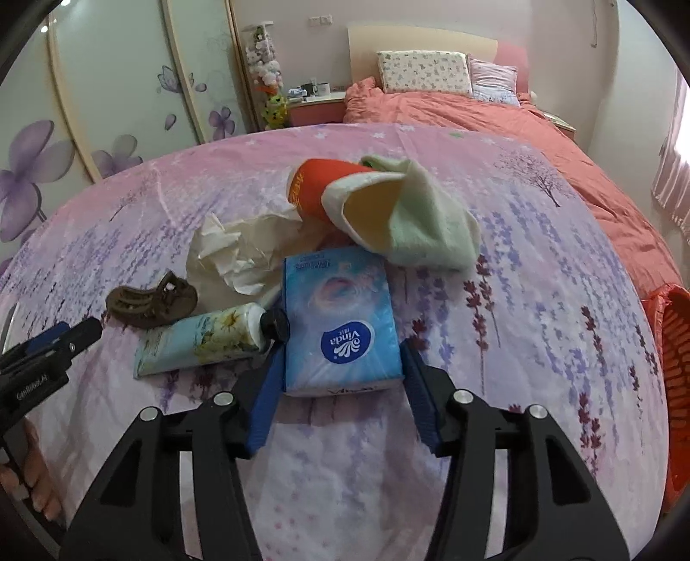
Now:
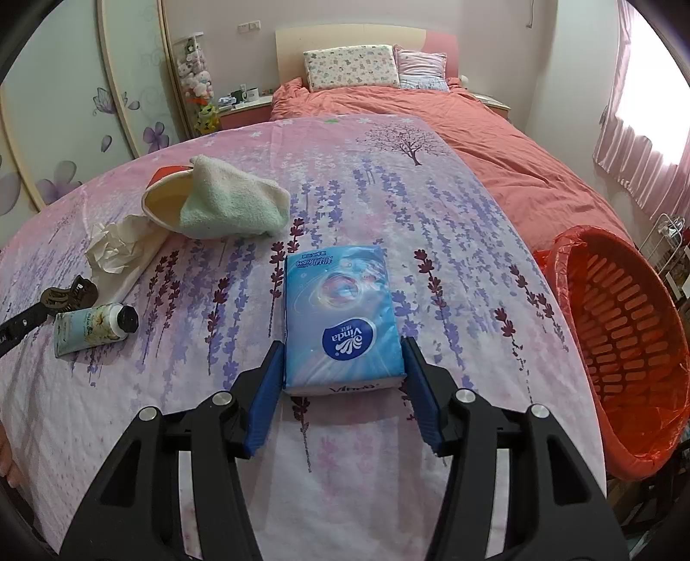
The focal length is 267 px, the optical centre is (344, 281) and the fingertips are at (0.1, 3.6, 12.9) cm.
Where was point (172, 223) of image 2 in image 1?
[371, 240]
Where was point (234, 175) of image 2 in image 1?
[443, 194]
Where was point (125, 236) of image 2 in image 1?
[261, 241]
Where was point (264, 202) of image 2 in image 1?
[467, 233]
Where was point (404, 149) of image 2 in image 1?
[540, 185]
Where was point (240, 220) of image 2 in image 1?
[455, 252]
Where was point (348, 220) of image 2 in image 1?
[526, 265]
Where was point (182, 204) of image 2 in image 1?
[388, 218]
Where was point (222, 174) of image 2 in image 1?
[436, 191]
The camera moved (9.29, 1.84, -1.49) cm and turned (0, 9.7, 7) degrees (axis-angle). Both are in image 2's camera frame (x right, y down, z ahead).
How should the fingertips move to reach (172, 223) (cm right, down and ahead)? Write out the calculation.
In image 1: (371, 240)
Lens distortion: too large to triangulate
Depth by eye ≈ 13.6 cm
Right of the camera ≈ -10.6 cm
Down from the camera ≈ -3.5 cm
Offset = (right, down, depth) − fingertips = (-10.6, -3.5, 13.6) − (0.1, 3.6, 12.9) = (-10.7, -7.1, 0.7) cm
Between the fingers? no
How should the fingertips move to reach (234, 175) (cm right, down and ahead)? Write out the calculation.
In image 1: (443, 194)
Lens distortion: too large to triangulate
Depth by eye ≈ 14.9 cm
Right of the camera ≈ -7.0 cm
Down from the camera ≈ -6.7 cm
Offset = (right, down, depth) − fingertips = (-7.0, -6.7, 14.9) − (0.1, 3.6, 12.9) = (-7.1, -10.3, 2.0) cm
Between the fingers? no
